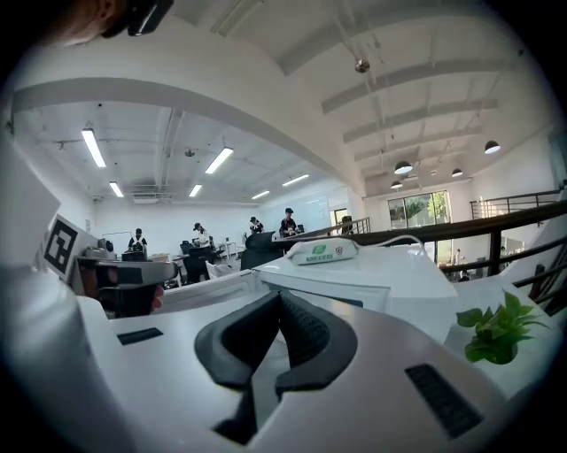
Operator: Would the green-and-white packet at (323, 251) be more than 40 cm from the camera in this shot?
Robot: No.
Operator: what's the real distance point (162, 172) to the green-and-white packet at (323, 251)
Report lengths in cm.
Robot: 523.8
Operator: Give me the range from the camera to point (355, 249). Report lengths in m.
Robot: 0.327
